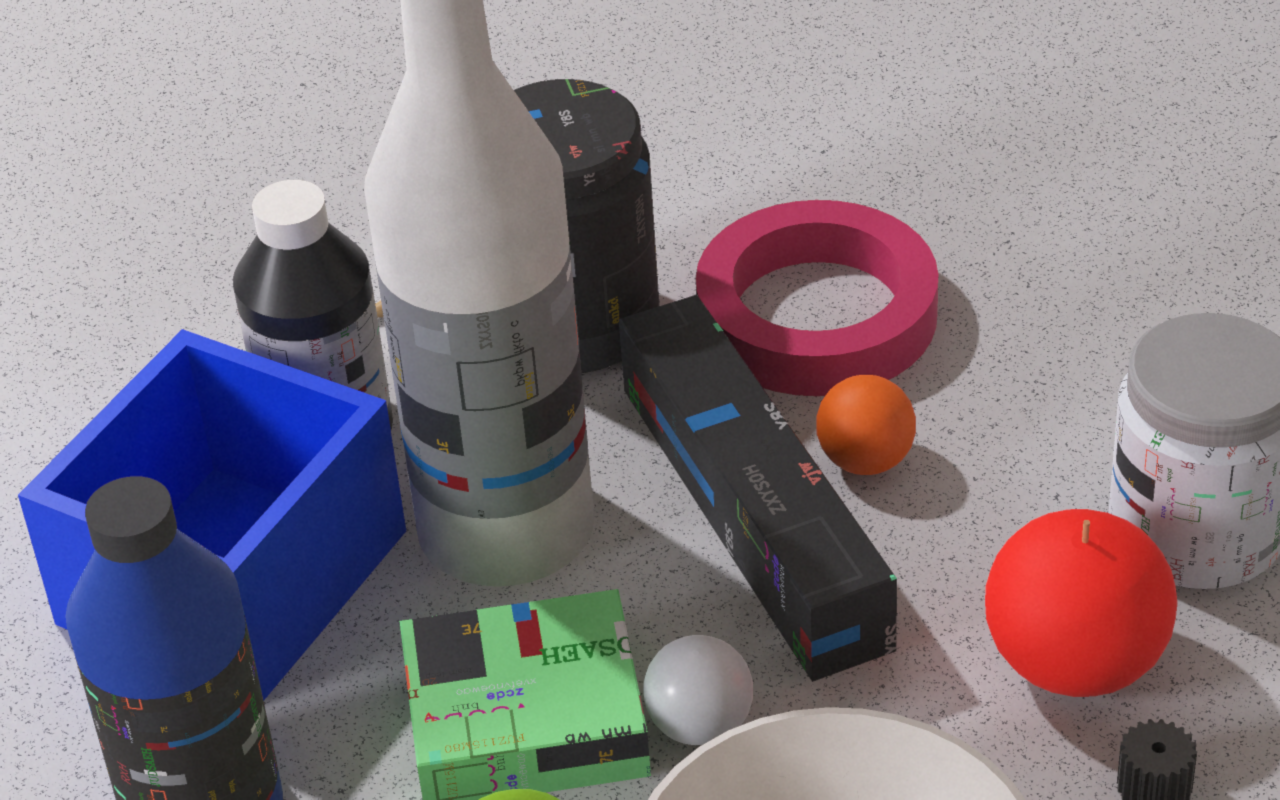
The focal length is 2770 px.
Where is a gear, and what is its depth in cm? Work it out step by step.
Position in the image: (1156, 762)
Edge pixels: (1119, 759), (1195, 759)
Span in pixels = 1195 - 1119 = 76 px
Actual span ≈ 2.8 cm
Depth = focal length * actual span / span in pixels = 2770 * 2.8 / 76 = 102.1 cm
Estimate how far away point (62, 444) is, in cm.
123.5
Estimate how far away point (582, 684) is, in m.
1.08
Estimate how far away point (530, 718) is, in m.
1.06
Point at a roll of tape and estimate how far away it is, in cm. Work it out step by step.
Position in the image: (822, 242)
Edge pixels: (700, 298), (937, 298)
Span in pixels = 937 - 700 = 237 px
Actual span ≈ 10.6 cm
Depth = focal length * actual span / span in pixels = 2770 * 10.6 / 237 = 123.9 cm
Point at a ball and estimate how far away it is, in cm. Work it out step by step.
Position in the image: (866, 424)
Edge pixels: (816, 425), (915, 425)
Span in pixels = 915 - 816 = 99 px
Actual span ≈ 4.2 cm
Depth = focal length * actual span / span in pixels = 2770 * 4.2 / 99 = 117.5 cm
